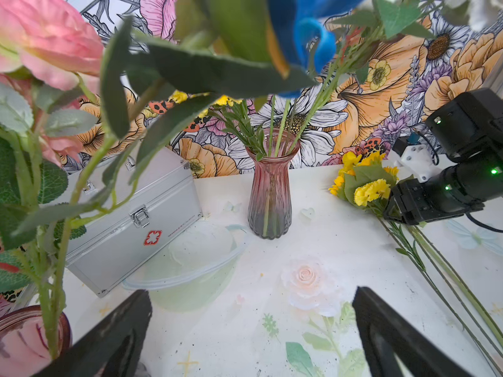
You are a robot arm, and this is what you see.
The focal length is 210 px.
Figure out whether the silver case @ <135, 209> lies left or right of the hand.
left

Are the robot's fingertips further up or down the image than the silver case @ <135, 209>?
down

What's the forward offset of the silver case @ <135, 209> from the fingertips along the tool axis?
~0.258 meters

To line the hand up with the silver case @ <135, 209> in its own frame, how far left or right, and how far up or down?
left: 0.214 meters, down: 0.126 meters

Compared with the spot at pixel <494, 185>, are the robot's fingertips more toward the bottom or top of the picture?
bottom

